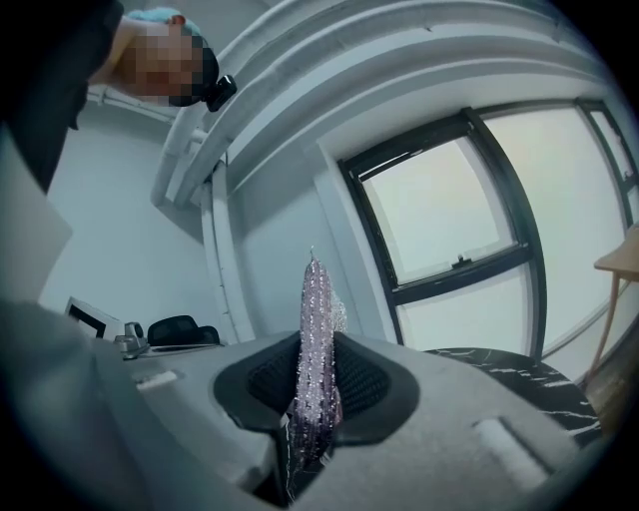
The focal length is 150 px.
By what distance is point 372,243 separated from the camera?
0.801m

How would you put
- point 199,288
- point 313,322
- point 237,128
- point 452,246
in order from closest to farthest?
point 313,322, point 237,128, point 452,246, point 199,288

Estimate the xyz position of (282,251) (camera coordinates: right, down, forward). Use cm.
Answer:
(-21.5, -2.2, 80.1)

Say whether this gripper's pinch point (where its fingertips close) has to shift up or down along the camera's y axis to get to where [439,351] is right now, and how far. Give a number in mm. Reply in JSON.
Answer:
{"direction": "down", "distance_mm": 318}

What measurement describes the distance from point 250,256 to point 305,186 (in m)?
0.573

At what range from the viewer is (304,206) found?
0.726m

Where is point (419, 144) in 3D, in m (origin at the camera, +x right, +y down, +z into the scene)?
(0.559, -0.633, 0.652)

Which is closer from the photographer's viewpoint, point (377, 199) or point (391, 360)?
point (391, 360)

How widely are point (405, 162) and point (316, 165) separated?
552mm

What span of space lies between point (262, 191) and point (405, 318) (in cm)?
117.8

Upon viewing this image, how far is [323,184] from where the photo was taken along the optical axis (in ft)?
2.136

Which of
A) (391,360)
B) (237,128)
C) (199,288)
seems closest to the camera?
(391,360)

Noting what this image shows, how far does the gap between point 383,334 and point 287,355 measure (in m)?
0.600

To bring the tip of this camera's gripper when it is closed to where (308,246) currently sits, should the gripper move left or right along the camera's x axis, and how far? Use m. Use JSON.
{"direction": "left", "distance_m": 0.059}

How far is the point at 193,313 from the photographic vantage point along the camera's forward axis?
2.597 feet

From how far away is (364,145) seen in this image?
77.1 centimetres

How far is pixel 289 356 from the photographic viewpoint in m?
0.082

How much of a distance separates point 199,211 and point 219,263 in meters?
0.695

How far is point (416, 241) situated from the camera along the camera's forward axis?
784 millimetres

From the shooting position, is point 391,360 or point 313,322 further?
point 313,322

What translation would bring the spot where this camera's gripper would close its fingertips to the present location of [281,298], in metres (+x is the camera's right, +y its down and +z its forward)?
(-0.223, 0.196, 0.714)

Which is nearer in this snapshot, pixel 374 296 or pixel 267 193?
pixel 374 296

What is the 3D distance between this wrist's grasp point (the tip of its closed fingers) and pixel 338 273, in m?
0.555

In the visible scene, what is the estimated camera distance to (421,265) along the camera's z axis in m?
0.778

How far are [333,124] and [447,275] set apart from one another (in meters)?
0.975

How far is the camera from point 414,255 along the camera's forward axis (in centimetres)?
79.4

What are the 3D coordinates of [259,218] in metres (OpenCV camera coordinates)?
(-0.390, -0.231, 0.884)
